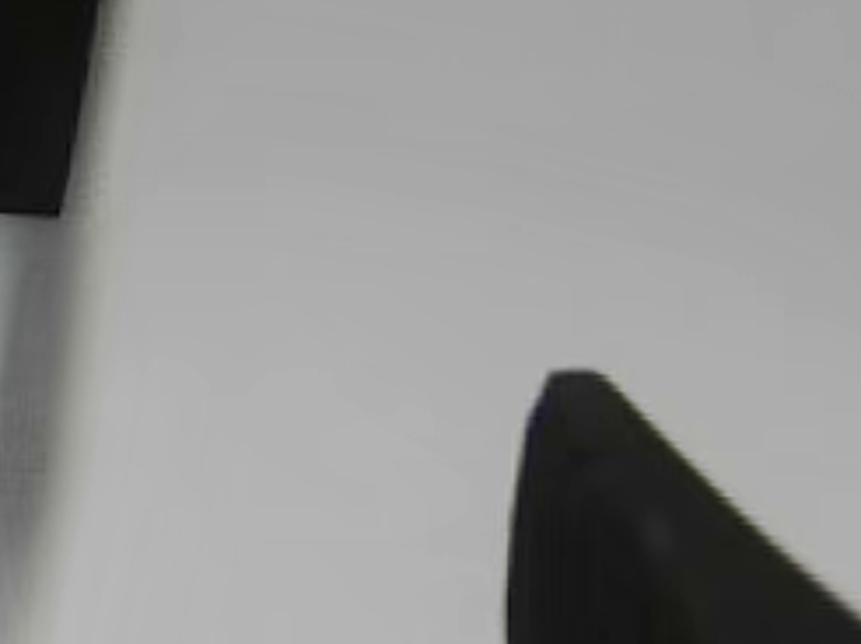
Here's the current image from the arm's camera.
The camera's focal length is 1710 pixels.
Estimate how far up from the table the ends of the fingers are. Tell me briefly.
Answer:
To bring its tips level with the table, the hand must descend 23 cm.
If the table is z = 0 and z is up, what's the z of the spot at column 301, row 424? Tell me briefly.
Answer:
Relative to the table, the height of the spot at column 301, row 424 is 0 cm.
